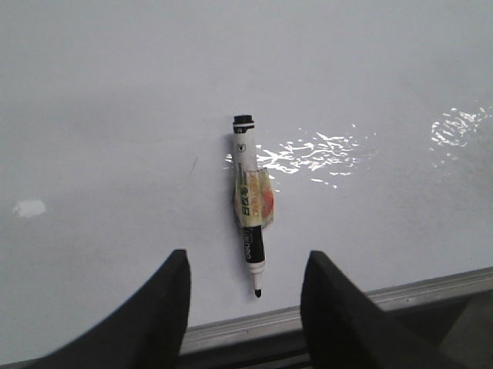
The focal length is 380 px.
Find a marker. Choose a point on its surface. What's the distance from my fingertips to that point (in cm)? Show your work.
Where the fingertips would meet: pixel (245, 276), depth ~ 11.6 cm
Marker: pixel (243, 127), depth ~ 25.2 cm
Forward = object depth - fingertip depth = 25.2 - 11.6 = 13.6 cm
Right of the fingertips ~ -0.2 cm
Down from the fingertips ~ -6.1 cm
Straight-line distance = sqrt(forward**2 + right**2 + down**2) = sqrt(13.6**2 + (-0.2)**2 + (-6.1)**2) = 14.9 cm
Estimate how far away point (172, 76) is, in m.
0.274
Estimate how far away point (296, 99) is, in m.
0.287
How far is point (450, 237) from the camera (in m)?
0.316
